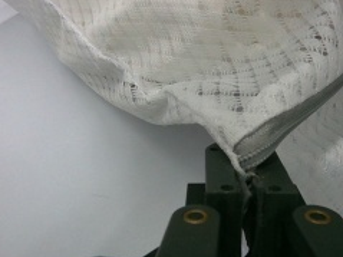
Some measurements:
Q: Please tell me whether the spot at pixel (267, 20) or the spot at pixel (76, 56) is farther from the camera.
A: the spot at pixel (76, 56)
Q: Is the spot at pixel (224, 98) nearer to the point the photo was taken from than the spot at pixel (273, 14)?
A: yes
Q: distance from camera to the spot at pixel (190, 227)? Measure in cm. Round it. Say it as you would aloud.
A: seven centimetres
